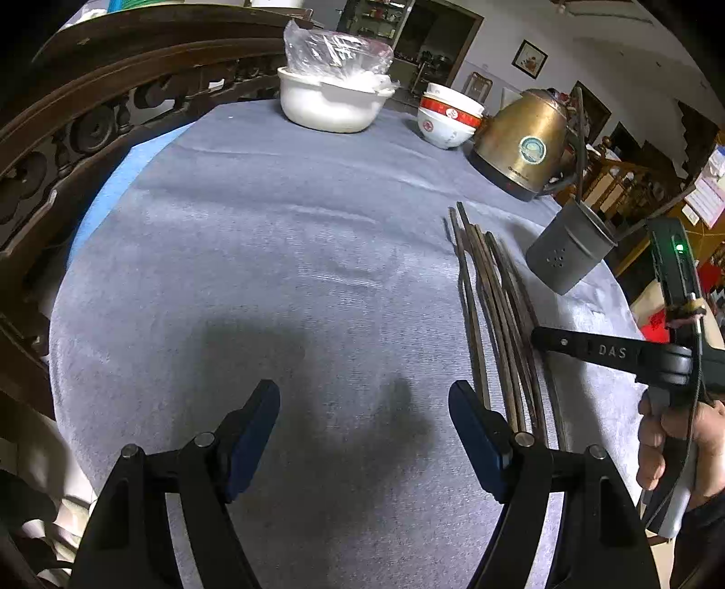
1. Tell me how far into the scene pixel (217, 152) sits, measured from the camera. [m] Tell me briefly.
Looks like 0.239 m.
2. Tell me how far into the scene pixel (482, 443) sits, measured from the camera. [m] Tell me briefly.
Looks like 0.076 m.
3. Tell me how far into the scene pixel (471, 176) sits, measured from the camera. [m] Tell me briefly.
Looks like 0.390 m.
4. Tell me how far into the scene pixel (565, 228) sits, measured from the camera. [m] Tell me briefly.
Looks like 0.226 m.
5. Tell me how far into the scene pixel (135, 236) sits, measured from the camera. [m] Tell me briefly.
Looks like 0.153 m.
6. Tell me how far into the scene pixel (377, 501) sits, measured from the camera. [m] Tell me briefly.
Looks like 0.114 m.
